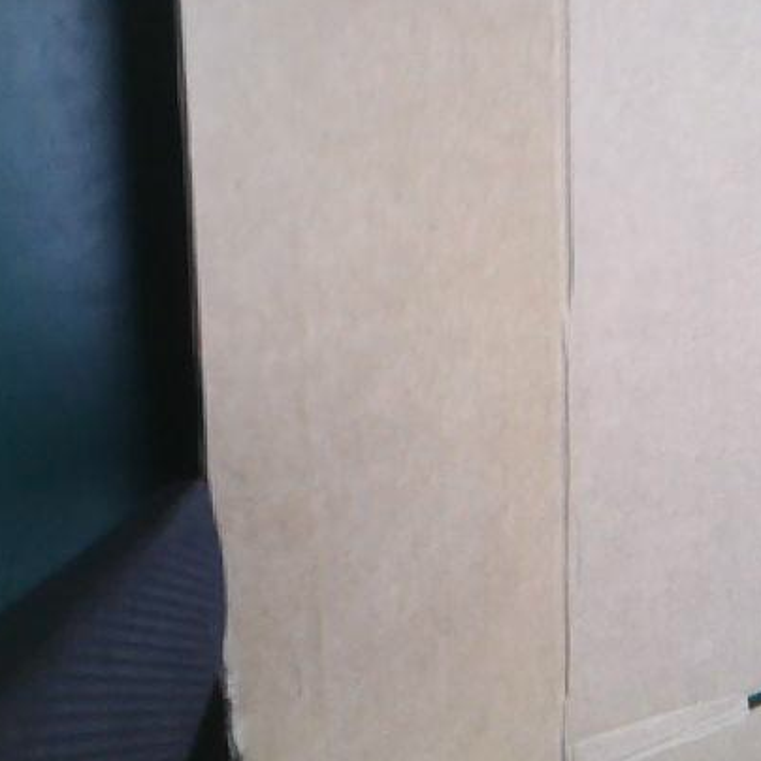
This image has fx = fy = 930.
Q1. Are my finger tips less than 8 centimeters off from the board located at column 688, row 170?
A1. no

